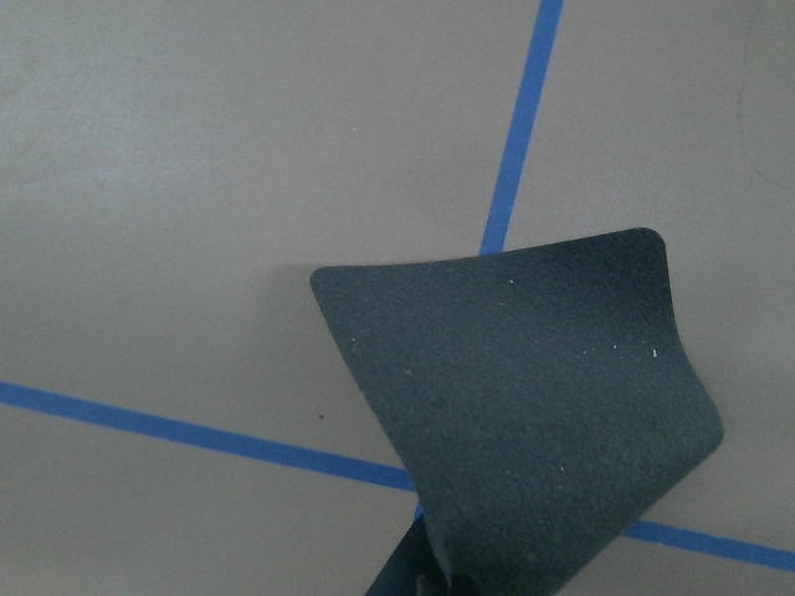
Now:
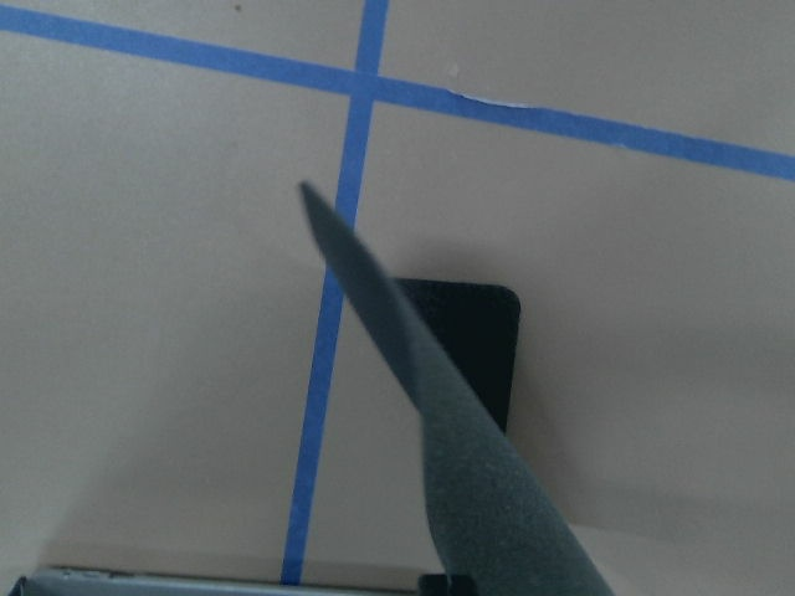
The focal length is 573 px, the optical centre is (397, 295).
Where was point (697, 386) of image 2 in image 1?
out of view
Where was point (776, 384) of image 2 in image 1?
out of view
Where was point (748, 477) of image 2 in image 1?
out of view
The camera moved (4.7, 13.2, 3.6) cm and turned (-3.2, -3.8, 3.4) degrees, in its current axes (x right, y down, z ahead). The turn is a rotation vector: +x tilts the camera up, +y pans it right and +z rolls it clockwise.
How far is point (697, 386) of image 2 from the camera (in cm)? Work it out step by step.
Match in image 1: out of view, so can't triangulate
Depth by eye ≈ 26.3 cm
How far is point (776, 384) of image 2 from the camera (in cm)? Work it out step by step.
Match in image 1: out of view, so can't triangulate
Depth by eye ≈ 26.3 cm
